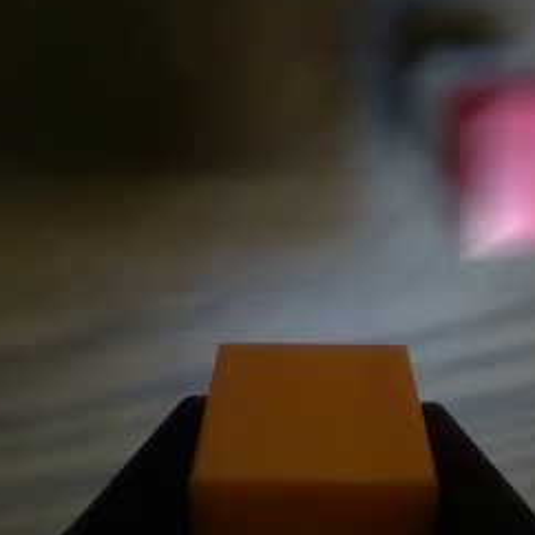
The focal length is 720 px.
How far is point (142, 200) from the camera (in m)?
0.170
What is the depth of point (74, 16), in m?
0.159
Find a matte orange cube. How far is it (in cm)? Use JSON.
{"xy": [315, 471], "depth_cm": 7.7}
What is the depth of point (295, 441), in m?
0.081
